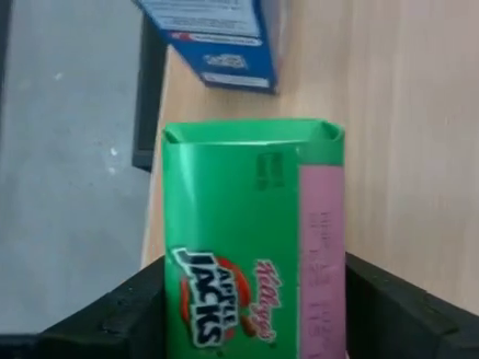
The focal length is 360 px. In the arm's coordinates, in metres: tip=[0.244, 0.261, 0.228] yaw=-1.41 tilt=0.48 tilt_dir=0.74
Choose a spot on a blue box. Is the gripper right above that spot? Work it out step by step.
Blue box: pixel (226, 36)
Where the gripper would land: (258, 262)
Offset right in the image ≈ -0.012 m
Offset up in the image ≈ 0.077 m
Image right, in the arm's axes = (cos(yaw), sin(yaw)) = (cos(-1.41), sin(-1.41)) = (0.160, -0.987)
Image up, in the arm's axes = (-sin(yaw), cos(yaw)) = (0.987, 0.160)
Move = offset right * image right + offset up * image up = -0.012 * (0.160, -0.987) + 0.077 * (0.987, 0.160) = (0.074, 0.024) m
Target = tip + move = (0.244, 0.261) + (0.074, 0.024) = (0.318, 0.285) m
Distance to move = sqrt(0.074^2 + 0.024^2) = 0.078 m
Lined up (within 0.02 m)? 0.078 >= 0.02, so no
